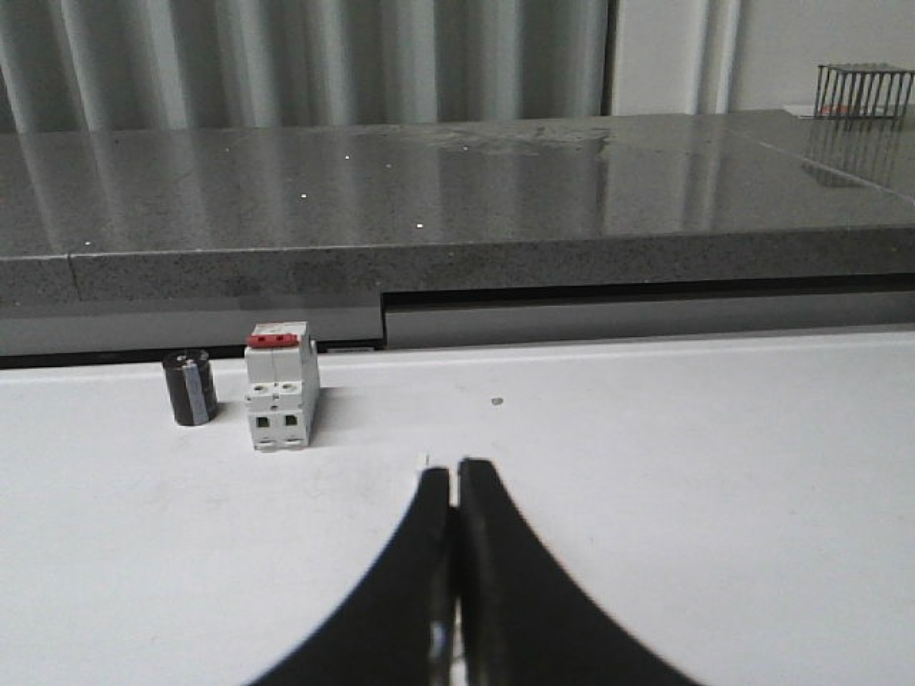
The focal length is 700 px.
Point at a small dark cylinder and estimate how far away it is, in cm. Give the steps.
Position in the image: (189, 378)
Edges: (183, 351), (198, 425)
Size in the image = sqrt((198 - 183)^2 + (425 - 351)^2) = 76 px
Real size: about 5.2 cm
Depth = focal length * real size / size in the image = 700 * 5.2 / 76 = 47.9 cm
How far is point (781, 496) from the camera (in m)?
0.409
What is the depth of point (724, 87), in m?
1.122
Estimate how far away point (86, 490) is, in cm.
43.0
